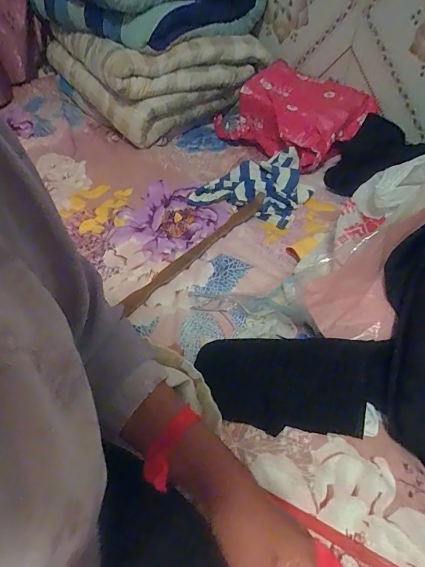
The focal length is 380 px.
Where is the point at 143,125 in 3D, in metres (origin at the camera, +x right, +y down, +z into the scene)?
(-0.188, -0.429, 1.034)

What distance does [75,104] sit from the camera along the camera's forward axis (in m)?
1.314

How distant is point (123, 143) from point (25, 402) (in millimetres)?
1063

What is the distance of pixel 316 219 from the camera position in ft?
2.617

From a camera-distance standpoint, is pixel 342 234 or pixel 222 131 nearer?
pixel 342 234

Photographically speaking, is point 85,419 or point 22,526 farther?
point 85,419

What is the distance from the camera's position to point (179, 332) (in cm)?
61.9

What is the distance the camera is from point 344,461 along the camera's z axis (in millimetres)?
449

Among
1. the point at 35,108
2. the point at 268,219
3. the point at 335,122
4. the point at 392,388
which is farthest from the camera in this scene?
the point at 35,108

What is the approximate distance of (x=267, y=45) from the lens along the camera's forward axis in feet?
4.146

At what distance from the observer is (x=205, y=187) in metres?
0.902

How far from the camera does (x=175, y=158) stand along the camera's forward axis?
1.085 metres

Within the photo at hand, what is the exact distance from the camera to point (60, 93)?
1.346 m

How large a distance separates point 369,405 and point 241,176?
0.603 meters

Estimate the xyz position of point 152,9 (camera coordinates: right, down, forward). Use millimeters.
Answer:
(-149, -680, 947)

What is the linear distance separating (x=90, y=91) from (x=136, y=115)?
257 mm

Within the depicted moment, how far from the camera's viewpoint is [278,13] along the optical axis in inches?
49.60

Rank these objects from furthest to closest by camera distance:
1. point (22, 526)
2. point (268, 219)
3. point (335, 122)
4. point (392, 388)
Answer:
point (335, 122)
point (268, 219)
point (392, 388)
point (22, 526)

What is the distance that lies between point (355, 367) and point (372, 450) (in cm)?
9.9

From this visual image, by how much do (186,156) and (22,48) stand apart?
30.46 inches

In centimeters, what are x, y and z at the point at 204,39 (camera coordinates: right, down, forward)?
(-2.2, -68.4, 107.0)

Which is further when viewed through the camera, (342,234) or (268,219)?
(268,219)

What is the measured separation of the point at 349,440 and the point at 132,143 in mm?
944
